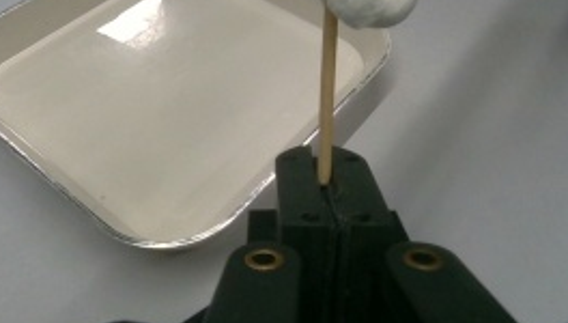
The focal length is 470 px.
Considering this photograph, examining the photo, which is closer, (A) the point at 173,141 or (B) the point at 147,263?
(B) the point at 147,263

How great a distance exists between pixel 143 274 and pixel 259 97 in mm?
90

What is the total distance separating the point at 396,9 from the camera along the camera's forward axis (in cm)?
8.4

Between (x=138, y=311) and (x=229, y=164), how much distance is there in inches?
2.49

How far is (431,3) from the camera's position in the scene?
0.253 meters

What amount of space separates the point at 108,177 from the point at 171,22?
9.4 centimetres

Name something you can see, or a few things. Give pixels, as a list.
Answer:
- thin wooden stick (328, 100)
- shallow white tray (5, 130)

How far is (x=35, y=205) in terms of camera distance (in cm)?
17.1

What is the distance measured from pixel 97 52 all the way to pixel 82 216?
0.087 metres

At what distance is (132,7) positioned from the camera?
0.237 meters

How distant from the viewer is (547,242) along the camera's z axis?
0.172 meters

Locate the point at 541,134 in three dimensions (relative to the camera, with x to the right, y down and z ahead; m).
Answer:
(0.110, -0.012, 0.202)

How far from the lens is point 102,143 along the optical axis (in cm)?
18.7

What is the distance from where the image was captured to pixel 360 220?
3.25 inches

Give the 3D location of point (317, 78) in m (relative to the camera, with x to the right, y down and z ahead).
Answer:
(0.015, -0.038, 0.213)

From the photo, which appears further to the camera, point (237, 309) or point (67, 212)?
point (67, 212)

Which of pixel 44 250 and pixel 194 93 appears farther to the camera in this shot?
pixel 194 93

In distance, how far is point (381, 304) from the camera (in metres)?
0.076
